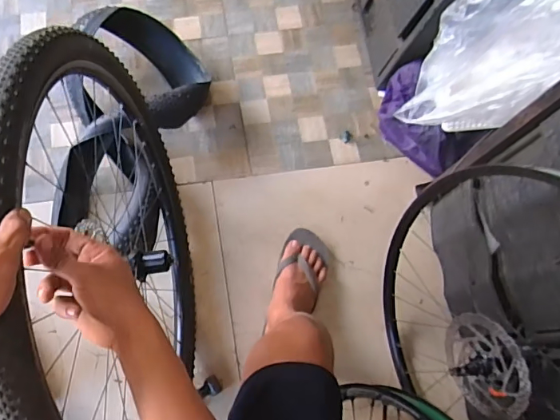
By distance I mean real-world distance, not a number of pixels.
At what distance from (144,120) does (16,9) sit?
665 millimetres

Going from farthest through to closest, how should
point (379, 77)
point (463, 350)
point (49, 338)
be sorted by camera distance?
point (379, 77)
point (49, 338)
point (463, 350)

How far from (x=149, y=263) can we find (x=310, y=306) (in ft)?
1.466

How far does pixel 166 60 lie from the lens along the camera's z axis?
114.1 centimetres

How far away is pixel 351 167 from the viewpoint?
3.805 feet

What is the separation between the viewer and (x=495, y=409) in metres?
0.727

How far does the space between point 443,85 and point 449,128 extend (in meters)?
0.101

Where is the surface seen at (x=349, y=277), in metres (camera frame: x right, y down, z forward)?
(0.148, 0.152, 1.052)

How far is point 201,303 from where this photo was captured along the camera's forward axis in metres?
1.001

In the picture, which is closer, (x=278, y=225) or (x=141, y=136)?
(x=141, y=136)

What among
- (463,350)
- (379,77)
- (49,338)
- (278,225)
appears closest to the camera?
(463,350)

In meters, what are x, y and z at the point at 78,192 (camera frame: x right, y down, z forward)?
(-0.454, -0.041, 0.985)

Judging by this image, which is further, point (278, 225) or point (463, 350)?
point (278, 225)

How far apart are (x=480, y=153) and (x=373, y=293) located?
1.145 ft

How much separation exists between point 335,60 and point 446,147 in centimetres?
38.0

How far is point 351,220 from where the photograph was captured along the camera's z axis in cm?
110.8

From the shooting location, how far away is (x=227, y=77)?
1182mm

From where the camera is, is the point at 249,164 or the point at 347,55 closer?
the point at 249,164

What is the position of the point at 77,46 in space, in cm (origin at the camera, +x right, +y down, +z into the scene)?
(-25.6, -20.5, 55.7)

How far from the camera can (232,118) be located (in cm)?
114.7

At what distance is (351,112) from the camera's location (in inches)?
46.92

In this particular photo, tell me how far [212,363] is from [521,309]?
57.8 centimetres

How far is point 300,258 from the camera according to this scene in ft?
3.381
